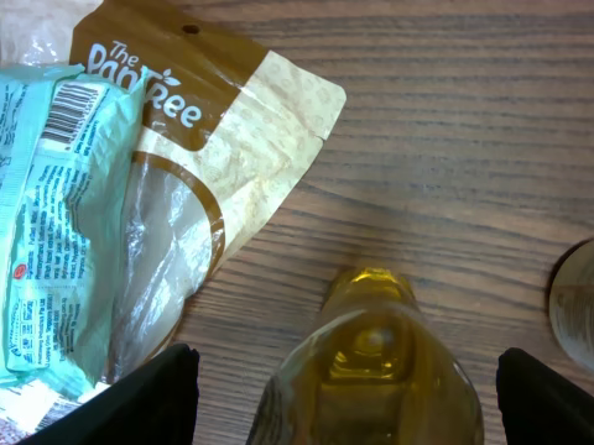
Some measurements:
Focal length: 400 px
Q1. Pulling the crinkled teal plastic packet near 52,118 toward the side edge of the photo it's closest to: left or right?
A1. Left.

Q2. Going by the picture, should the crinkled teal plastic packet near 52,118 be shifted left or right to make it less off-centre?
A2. Right.

